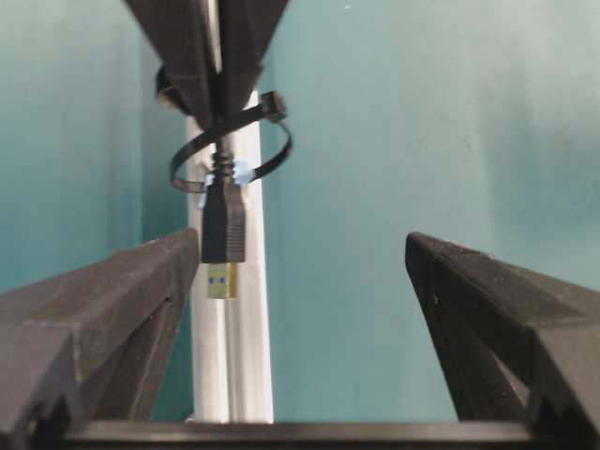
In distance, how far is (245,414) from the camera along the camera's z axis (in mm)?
224

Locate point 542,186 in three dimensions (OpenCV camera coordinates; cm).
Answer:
(12.2, -1.7, 28.6)

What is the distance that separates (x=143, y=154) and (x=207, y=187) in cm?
7.0

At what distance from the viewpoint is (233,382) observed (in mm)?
229

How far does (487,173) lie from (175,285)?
19.5cm

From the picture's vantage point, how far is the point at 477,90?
29.1 centimetres

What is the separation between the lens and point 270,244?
0.265 m

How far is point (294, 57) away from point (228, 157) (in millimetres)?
99

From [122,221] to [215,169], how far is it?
0.238 feet

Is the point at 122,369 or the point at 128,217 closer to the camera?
the point at 122,369

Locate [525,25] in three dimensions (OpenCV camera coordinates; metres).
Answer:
(0.120, -0.099, 0.302)

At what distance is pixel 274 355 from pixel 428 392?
0.070 metres

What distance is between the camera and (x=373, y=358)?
10.30 inches

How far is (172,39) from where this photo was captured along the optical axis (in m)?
0.171

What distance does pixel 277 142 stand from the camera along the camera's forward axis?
0.900ft

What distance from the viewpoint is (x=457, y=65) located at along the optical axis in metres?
0.293

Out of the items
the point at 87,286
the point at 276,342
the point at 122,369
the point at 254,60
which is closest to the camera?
the point at 87,286

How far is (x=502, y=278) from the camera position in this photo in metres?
0.106

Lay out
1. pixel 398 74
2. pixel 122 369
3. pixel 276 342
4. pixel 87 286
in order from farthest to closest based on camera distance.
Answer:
1. pixel 398 74
2. pixel 276 342
3. pixel 122 369
4. pixel 87 286

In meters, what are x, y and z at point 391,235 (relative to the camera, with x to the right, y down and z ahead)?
(0.047, 0.007, 0.273)

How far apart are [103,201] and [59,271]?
0.035m

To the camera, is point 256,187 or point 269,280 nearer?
point 256,187

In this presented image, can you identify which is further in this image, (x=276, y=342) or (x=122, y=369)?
(x=276, y=342)
